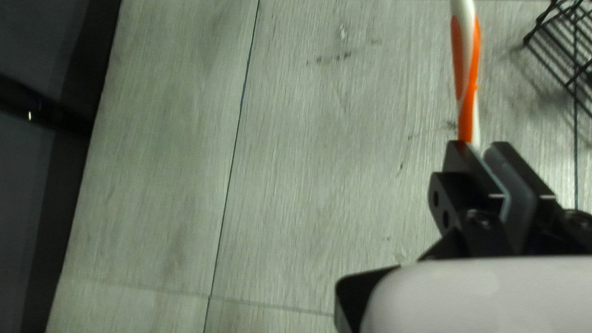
Of point column 189, row 38 and point column 379, row 184, the shallower in depth is point column 379, row 184.
Of point column 118, row 37 and point column 291, row 154, the shallower in depth is point column 291, row 154.
The distance separating point column 401, row 222 and point column 291, row 154 is roughly 12.0 cm.
